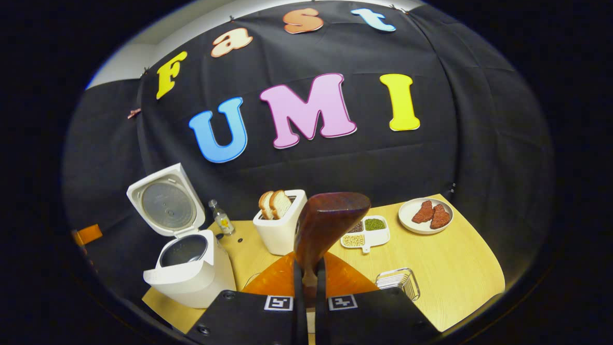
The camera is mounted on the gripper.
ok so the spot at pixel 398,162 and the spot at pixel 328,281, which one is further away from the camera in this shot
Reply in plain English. Comparing the spot at pixel 328,281 and the spot at pixel 398,162, the more distant object is the spot at pixel 398,162.
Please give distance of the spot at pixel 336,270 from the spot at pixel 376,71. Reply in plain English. The spot at pixel 376,71 lies at a distance from the spot at pixel 336,270 of about 30.6 inches.
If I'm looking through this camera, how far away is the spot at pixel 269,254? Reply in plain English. The distance between the camera and the spot at pixel 269,254 comes out to 19.3 inches.
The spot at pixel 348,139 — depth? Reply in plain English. Measured from the camera, the spot at pixel 348,139 is 25.9 inches away.
